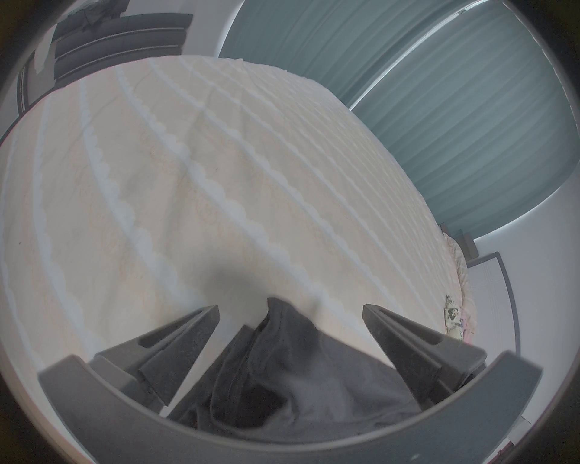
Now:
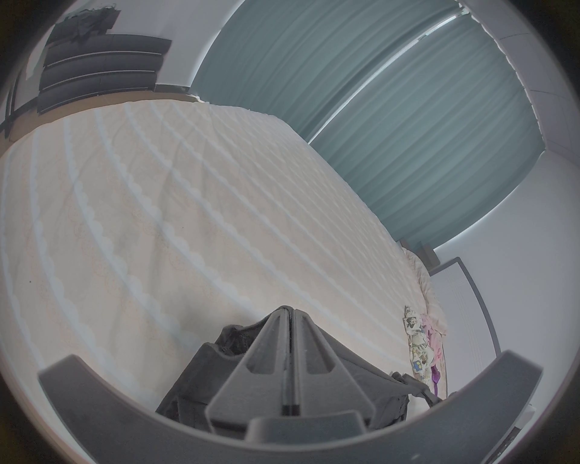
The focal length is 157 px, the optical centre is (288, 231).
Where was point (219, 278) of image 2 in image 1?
[265, 236]
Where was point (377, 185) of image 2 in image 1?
[422, 161]
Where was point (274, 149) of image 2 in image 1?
[318, 107]
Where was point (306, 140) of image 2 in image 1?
[347, 107]
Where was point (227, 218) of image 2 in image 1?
[274, 165]
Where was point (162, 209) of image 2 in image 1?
[192, 148]
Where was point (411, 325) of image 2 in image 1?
[452, 317]
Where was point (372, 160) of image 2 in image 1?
[418, 133]
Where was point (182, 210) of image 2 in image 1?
[217, 150]
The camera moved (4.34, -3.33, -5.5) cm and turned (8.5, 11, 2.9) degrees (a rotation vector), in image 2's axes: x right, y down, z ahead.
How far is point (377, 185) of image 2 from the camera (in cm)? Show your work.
Match in image 1: (422, 161)
Lens distortion: too large to triangulate
Depth ~ 132.0 cm
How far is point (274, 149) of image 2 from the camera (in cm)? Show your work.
Match in image 1: (318, 107)
Lens distortion: too large to triangulate
Depth ~ 56.6 cm
